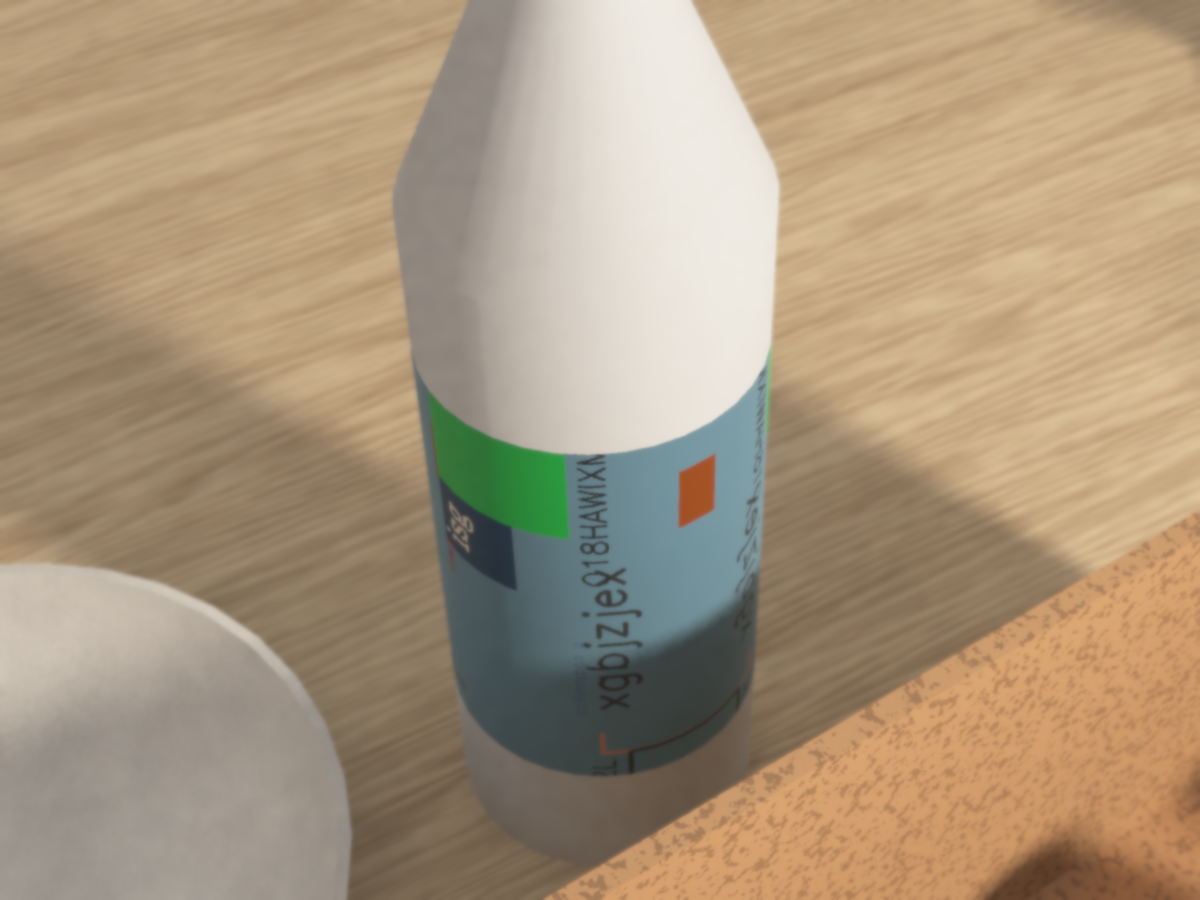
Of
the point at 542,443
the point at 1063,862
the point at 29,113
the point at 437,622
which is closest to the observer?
the point at 542,443

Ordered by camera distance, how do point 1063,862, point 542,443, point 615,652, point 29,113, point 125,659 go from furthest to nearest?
point 29,113 > point 125,659 > point 1063,862 > point 615,652 > point 542,443

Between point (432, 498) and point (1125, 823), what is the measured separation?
195mm

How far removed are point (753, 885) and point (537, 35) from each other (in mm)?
167

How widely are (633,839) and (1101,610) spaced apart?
14.2 centimetres

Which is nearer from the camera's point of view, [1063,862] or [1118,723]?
[1118,723]

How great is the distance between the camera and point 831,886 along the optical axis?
0.39 m

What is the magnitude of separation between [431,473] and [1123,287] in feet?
1.01

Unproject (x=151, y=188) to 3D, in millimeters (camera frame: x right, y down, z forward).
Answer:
(-161, -94, 677)

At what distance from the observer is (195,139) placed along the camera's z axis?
69.7cm

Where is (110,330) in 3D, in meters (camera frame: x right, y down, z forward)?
(-0.162, -0.040, 0.624)

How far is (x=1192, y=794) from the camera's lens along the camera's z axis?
0.48 m

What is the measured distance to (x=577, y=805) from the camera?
45.8 cm

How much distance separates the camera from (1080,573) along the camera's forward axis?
0.54 m

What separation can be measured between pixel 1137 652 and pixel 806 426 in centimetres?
19.1

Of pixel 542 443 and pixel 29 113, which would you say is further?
pixel 29 113

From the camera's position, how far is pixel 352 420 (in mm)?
592

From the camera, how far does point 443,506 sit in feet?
1.34

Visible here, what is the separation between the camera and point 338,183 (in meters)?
0.68

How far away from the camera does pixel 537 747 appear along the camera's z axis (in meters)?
0.45

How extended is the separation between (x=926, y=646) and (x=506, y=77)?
251 mm

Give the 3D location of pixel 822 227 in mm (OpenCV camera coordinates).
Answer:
(77, -77, 652)
